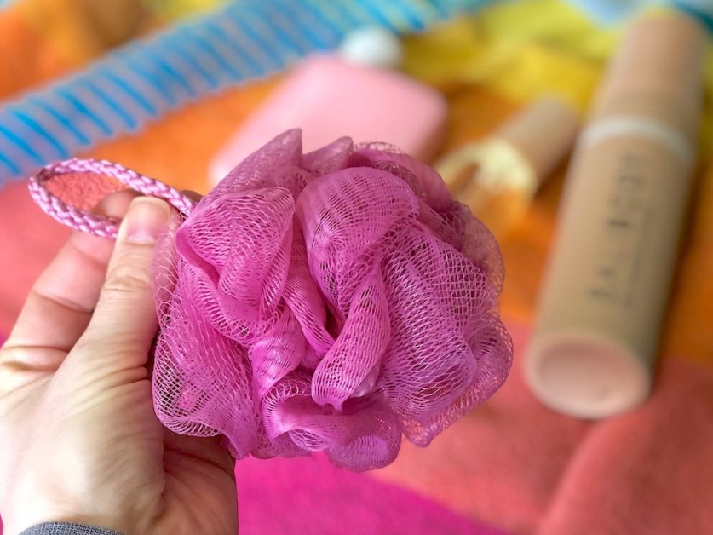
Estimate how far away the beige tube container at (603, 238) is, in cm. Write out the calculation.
Edges: (661, 10), (577, 417)
Real span ≈ 30.2 cm
Span in pixels = √((661 − 577)² + (417 − 10)²) = 416 px
Focal length ≈ 730 px
Depth = focal length × real span ÷ span in pixels = 730 × 30.2 ÷ 416 = 53.0 cm
